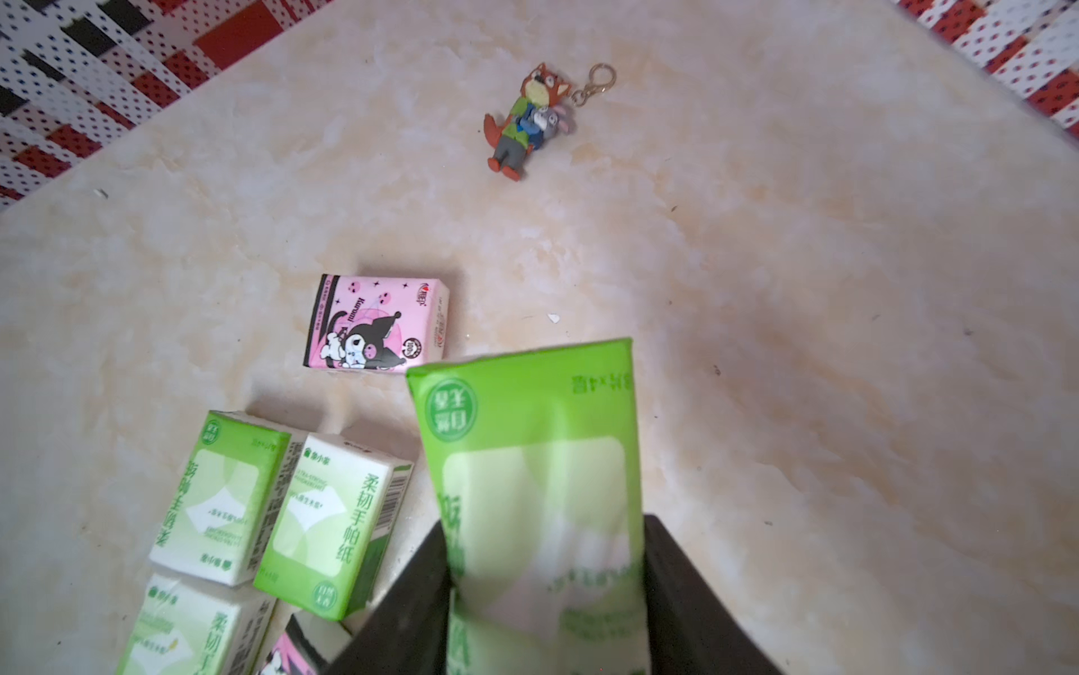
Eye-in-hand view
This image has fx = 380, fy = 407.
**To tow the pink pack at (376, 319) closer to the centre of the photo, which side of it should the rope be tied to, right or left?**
Right

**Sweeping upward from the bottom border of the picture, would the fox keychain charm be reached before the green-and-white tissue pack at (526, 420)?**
No

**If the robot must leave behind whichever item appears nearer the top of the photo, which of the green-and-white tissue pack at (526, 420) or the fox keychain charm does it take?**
The green-and-white tissue pack

